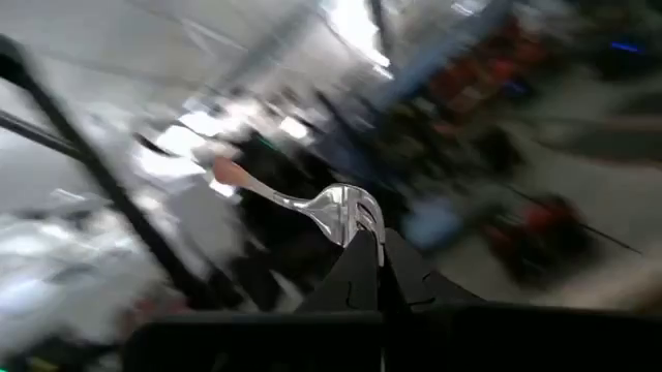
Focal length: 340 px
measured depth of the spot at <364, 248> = 0.09 metres
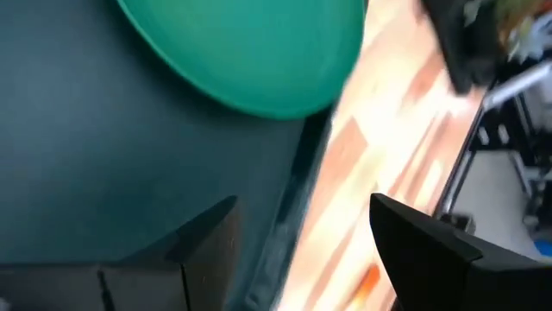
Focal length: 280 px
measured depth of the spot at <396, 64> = 0.42 metres
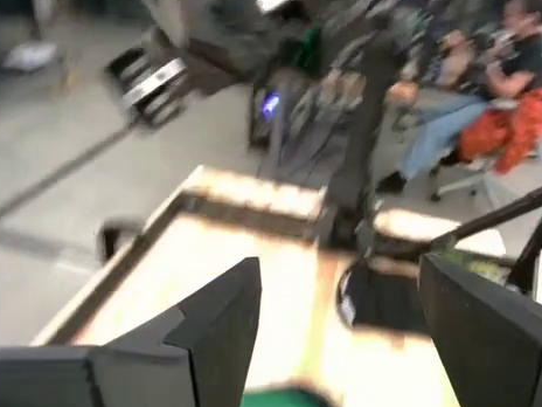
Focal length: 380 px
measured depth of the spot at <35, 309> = 1.67 metres
